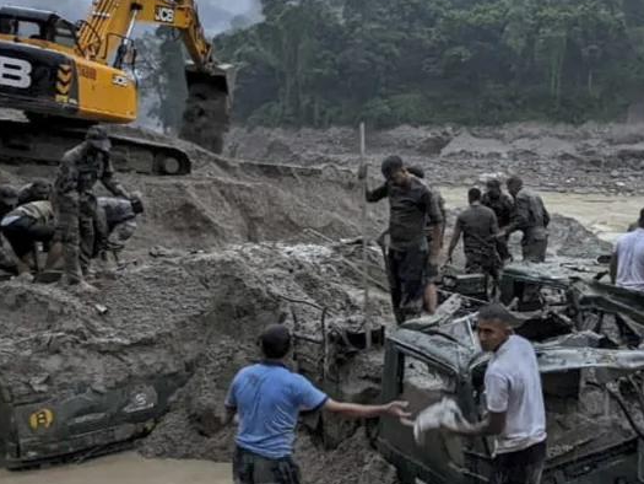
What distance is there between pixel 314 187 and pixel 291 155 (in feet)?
105

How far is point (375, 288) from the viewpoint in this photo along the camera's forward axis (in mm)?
9541

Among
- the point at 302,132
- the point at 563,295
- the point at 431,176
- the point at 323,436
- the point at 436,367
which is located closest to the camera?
the point at 436,367

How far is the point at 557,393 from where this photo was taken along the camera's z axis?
5335 mm

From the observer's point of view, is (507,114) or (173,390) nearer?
(173,390)

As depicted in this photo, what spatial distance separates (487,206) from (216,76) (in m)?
8.49

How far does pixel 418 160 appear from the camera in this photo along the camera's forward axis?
47.4 metres

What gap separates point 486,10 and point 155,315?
49881 mm

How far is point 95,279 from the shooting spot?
823 centimetres

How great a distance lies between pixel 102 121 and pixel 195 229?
2238 millimetres

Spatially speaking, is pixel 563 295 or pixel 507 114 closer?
pixel 563 295

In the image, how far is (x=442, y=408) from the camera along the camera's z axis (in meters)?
4.89

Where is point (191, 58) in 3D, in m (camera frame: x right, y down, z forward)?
(-2.30, -3.32, 16.90)

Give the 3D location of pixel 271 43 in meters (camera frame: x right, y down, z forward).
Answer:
(-2.98, -12.46, 57.96)

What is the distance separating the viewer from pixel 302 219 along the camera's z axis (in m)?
17.2

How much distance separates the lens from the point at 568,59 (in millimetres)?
49233

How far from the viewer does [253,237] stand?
1606 cm

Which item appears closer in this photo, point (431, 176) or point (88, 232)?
point (88, 232)

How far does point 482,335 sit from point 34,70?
31.8ft

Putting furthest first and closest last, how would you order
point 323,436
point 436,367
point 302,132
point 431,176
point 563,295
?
point 302,132 > point 431,176 > point 563,295 > point 323,436 > point 436,367

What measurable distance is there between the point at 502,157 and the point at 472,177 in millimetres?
4395

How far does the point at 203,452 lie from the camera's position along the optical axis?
7345 millimetres

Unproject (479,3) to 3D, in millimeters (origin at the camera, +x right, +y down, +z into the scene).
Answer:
(10811, -16266, 60861)
